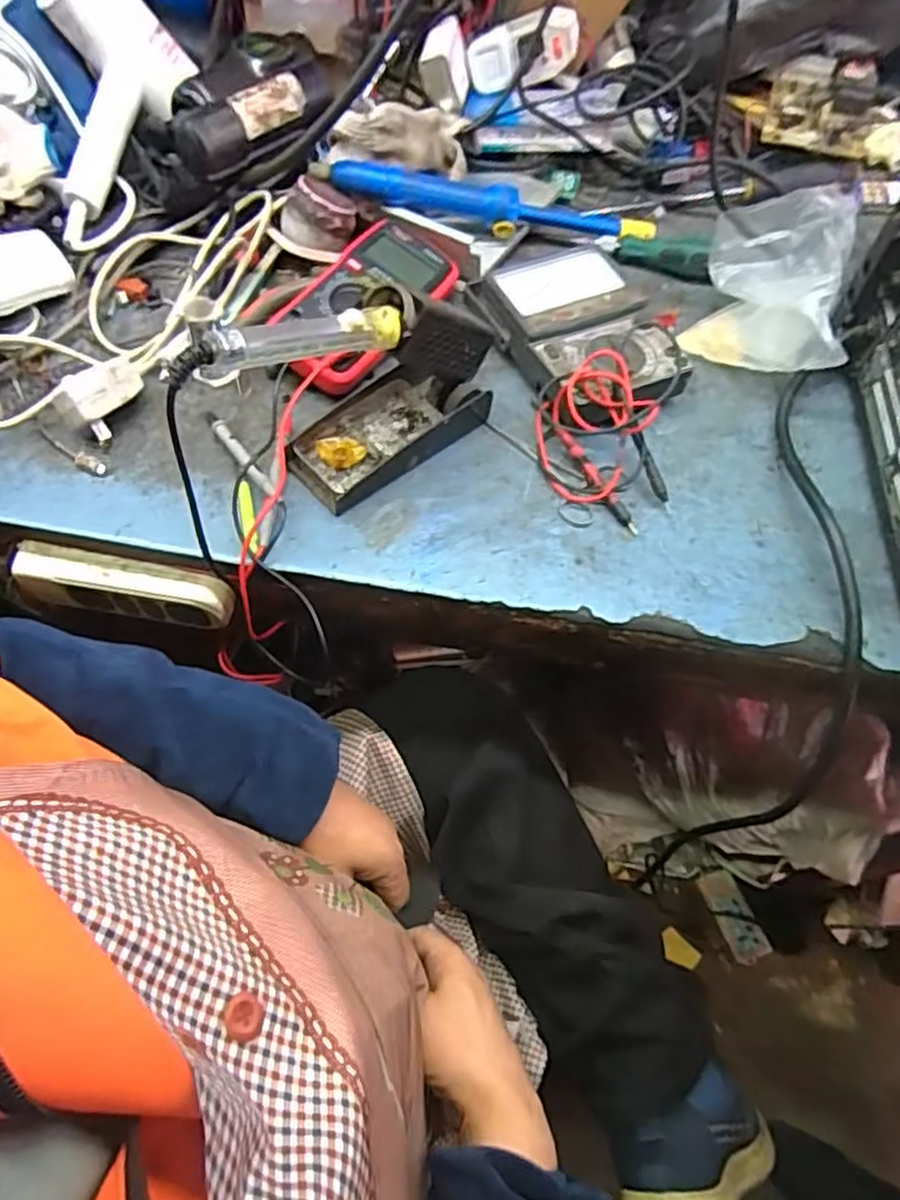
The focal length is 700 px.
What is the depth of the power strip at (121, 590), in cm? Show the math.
Edge pixels: (9, 568), (235, 609)
Actual size: about 18.9 cm
Apparent size = sqrt((235 - 9)^2 + (609 - 568)^2) = 230 px
Depth = focal length * actual size / apparent size = 700 * 18.9 / 230 = 57.5 cm
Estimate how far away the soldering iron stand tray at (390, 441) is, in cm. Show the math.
Edge pixels: (319, 502), (490, 391)
Actual size: about 16.4 cm
Apparent size = sqrt((490 - 319)^2 + (502 - 391)^2) = 204 px
Depth = focal length * actual size / apparent size = 700 * 16.4 / 204 = 56.3 cm
